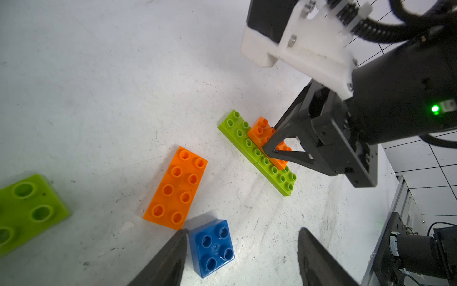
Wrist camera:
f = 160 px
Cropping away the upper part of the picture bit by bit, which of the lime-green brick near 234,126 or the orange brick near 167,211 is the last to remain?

the orange brick

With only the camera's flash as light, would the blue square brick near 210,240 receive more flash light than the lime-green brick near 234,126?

yes

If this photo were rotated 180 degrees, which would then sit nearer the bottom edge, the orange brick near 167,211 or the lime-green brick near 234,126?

the lime-green brick

